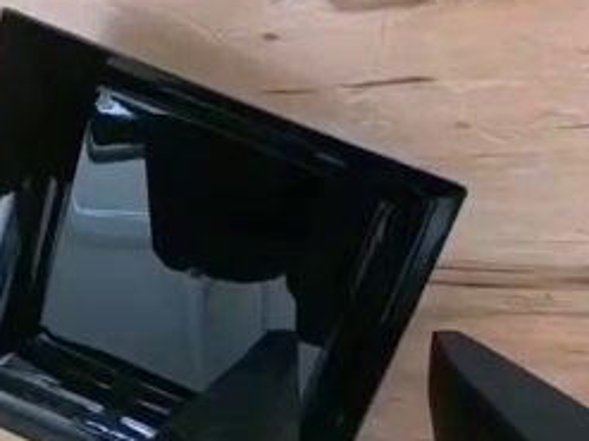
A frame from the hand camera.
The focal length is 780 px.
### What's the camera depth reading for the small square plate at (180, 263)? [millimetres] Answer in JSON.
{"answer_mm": 110}

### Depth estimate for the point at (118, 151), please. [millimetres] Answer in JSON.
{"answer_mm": 107}

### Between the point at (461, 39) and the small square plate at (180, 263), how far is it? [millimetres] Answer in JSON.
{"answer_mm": 49}

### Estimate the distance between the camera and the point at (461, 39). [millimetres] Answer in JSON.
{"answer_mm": 99}

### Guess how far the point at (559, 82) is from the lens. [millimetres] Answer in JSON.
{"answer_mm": 98}

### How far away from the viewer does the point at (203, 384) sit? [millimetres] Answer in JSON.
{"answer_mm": 115}

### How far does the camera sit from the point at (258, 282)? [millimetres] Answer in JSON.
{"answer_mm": 108}

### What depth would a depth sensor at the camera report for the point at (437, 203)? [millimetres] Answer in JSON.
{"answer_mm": 103}

